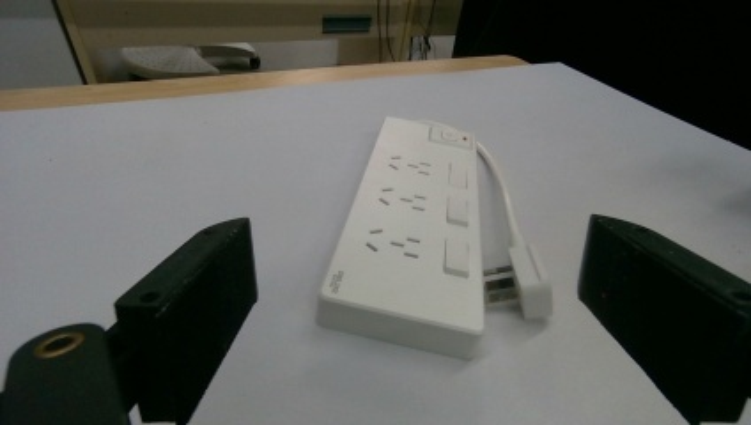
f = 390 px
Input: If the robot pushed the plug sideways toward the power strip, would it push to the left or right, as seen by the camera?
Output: left
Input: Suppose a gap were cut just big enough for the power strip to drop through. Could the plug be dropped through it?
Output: yes
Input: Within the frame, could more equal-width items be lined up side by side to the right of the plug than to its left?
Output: no
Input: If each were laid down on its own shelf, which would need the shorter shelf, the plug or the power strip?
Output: the plug
